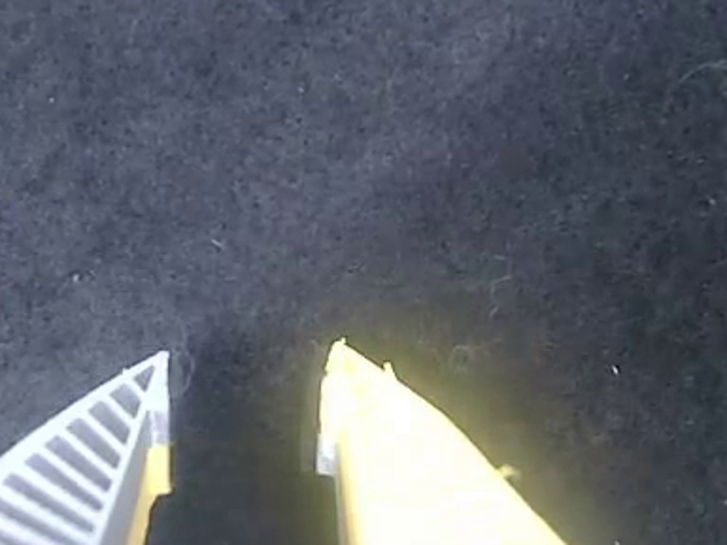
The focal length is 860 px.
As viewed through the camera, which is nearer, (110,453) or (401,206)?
(110,453)

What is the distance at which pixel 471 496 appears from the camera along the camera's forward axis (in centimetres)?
9.6

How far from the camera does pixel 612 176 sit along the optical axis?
13.9 cm

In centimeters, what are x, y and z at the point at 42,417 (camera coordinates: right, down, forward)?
(-4.8, 2.2, 12.6)

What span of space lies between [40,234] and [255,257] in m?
0.03

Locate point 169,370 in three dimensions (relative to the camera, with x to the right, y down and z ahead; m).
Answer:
(-0.029, 0.015, 0.128)

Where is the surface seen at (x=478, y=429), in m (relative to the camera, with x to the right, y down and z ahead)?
(0.018, 0.025, 0.140)

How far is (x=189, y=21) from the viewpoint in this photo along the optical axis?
4.91 inches

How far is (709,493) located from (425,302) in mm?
57

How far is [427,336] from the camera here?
0.446 ft

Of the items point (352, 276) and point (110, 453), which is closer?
point (110, 453)

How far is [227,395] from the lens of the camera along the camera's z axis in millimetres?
131

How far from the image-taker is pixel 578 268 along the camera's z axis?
0.457 ft

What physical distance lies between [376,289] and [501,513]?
4.8 centimetres

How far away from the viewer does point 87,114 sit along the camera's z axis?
0.12 metres

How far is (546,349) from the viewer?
0.459ft

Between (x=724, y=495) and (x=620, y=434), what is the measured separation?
0.068ft

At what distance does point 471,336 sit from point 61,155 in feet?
0.23

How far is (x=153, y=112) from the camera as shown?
12.5 cm

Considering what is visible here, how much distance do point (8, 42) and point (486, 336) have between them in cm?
8.5
